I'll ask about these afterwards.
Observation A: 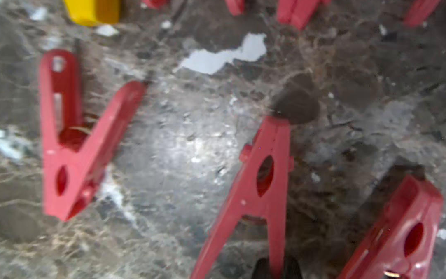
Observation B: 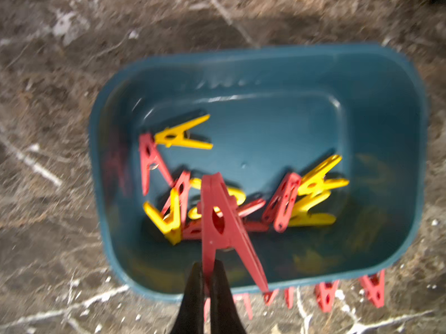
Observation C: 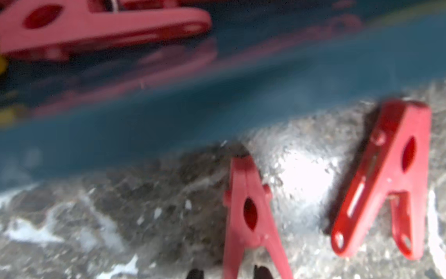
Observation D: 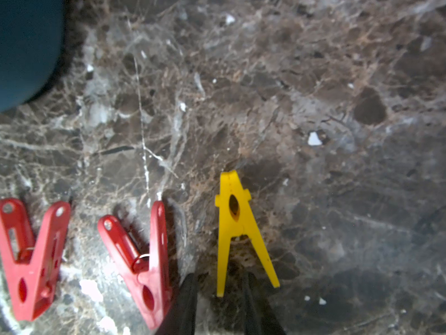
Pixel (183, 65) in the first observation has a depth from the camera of 9.9 cm.
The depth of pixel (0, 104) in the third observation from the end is 15.6 cm.
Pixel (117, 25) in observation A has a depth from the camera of 10.1 cm.
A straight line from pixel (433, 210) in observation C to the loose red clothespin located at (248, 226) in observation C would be 7.8 cm long.
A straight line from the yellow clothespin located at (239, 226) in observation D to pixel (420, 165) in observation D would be 9.5 cm long.
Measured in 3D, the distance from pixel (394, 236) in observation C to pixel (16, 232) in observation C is 14.5 cm.
